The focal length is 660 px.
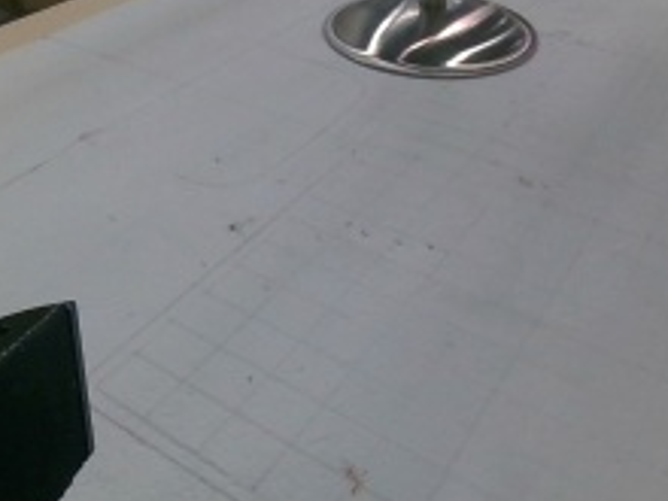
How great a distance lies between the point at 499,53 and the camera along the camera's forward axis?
44.0 centimetres

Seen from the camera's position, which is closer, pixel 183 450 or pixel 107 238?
pixel 183 450

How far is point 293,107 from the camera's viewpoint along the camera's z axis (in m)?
0.390

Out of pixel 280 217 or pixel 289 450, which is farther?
pixel 280 217

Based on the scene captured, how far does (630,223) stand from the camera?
1.016 feet

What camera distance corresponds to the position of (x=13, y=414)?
76 millimetres

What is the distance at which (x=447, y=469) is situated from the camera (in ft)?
0.679

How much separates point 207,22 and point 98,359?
0.321 metres

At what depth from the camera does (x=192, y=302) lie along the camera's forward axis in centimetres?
26.4

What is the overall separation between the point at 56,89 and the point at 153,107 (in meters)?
0.067

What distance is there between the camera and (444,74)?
422 millimetres

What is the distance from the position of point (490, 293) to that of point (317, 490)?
0.374ft

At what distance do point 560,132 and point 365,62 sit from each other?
5.28 inches

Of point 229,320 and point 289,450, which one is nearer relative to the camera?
point 289,450

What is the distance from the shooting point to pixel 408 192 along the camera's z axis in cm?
32.6

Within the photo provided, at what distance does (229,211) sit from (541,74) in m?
0.236

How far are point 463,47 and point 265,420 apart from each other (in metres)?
0.312

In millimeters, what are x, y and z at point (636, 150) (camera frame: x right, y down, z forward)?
(163, -54, 359)

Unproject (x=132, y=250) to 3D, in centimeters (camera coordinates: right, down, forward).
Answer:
(-8.8, 0.0, 28.9)

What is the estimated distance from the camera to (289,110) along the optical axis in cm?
38.7

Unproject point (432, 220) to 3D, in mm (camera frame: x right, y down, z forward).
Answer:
(46, -14, 309)

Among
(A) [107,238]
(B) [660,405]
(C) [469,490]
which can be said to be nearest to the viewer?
(C) [469,490]

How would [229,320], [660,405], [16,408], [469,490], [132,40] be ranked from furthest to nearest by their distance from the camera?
[132,40]
[229,320]
[660,405]
[469,490]
[16,408]
